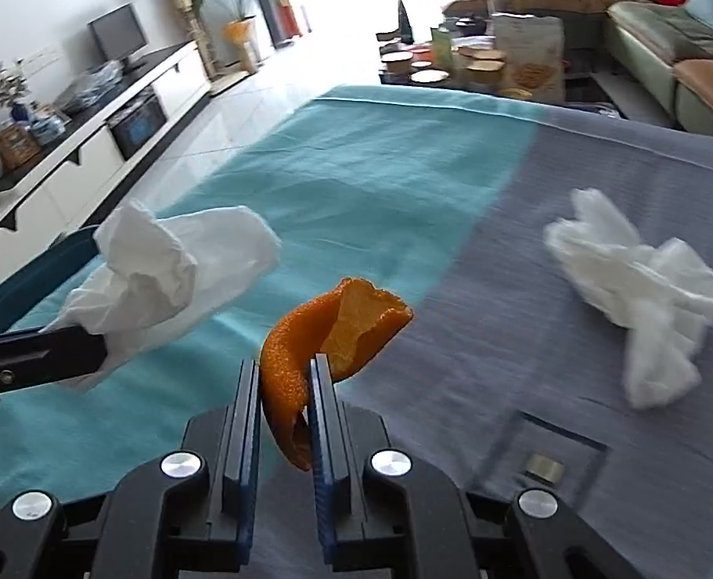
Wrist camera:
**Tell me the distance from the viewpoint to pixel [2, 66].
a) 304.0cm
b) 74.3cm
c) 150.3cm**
c

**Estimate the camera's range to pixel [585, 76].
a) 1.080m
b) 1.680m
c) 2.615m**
a

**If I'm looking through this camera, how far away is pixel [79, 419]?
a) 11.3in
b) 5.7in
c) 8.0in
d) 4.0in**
c

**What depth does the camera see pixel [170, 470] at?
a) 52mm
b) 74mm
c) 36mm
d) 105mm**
b

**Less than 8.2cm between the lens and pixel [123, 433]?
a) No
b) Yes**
a

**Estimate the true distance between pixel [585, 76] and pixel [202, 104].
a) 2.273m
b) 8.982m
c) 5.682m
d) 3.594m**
a

